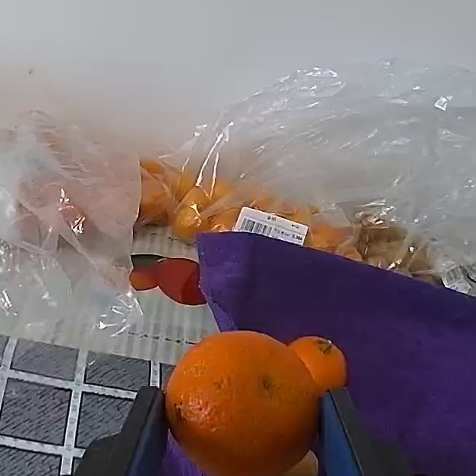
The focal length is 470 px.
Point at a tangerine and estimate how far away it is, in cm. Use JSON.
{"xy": [239, 392], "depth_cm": 10.6}
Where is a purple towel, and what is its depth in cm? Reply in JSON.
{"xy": [446, 371], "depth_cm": 32.7}
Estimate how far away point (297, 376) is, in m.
0.113
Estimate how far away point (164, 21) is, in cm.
36.5
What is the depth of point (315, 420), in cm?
11.2
